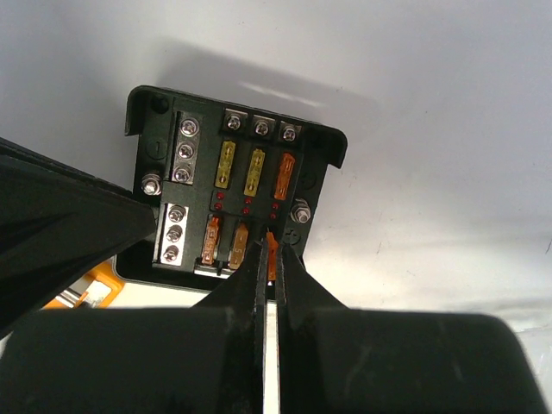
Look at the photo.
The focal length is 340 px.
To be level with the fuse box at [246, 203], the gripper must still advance 0.6 inches.
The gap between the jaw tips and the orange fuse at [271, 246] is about 0.4 inches.
